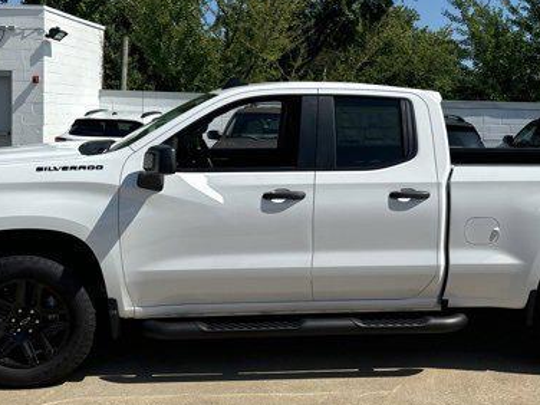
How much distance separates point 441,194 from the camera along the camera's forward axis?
4.43 meters

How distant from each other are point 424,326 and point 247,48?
15846mm

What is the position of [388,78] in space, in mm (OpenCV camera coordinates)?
(5013, -5250, 29314)

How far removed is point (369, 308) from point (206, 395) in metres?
1.16

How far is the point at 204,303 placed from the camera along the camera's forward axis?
14.8ft

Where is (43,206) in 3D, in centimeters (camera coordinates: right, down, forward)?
(-135, 2, 433)

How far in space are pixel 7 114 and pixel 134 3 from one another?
25.2 ft

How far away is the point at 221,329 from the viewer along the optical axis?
4.40 m

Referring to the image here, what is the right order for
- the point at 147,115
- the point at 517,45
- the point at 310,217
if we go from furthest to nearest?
the point at 517,45 → the point at 147,115 → the point at 310,217

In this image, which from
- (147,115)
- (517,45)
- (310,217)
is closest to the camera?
(310,217)

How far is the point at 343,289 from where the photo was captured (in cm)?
452

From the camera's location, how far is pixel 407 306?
4.62 metres

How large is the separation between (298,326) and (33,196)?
1794 mm

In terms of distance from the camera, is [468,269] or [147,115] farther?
[147,115]

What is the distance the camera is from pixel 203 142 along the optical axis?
5.06m

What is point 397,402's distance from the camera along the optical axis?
435 centimetres

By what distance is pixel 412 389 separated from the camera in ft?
14.9

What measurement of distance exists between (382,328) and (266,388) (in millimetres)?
827

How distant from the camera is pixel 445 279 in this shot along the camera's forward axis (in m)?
4.54

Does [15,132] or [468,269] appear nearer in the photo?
[468,269]

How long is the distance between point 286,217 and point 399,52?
26.3 meters

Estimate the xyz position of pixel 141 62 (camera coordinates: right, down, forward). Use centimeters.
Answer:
(-521, -570, 2869)

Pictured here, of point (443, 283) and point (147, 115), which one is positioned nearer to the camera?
point (443, 283)
